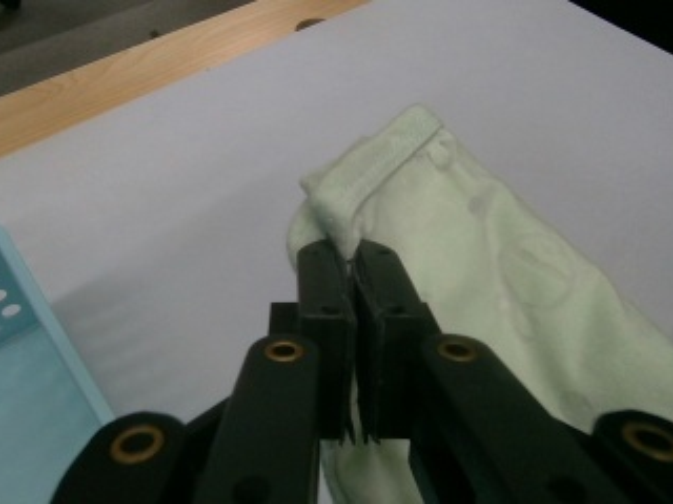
Let me know how far beyond the surface at (409, 316) the surface at (179, 217) sits along the viewing direction.
a. 22.7 centimeters b. 9.1 centimeters c. 14.4 centimeters d. 35.9 centimeters
a
How far from the surface at (409, 316) is the surface at (383, 143)?
a. 5.6 centimeters b. 9.2 centimeters c. 24.4 centimeters d. 14.9 centimeters
a
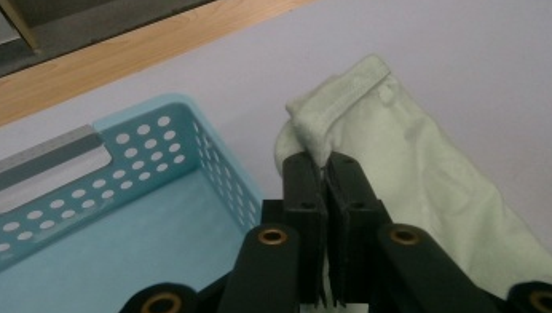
How far from the surface at (279, 224) is the surface at (31, 85)?
a. 41.8 centimeters b. 63.8 centimeters c. 27.4 centimeters
a
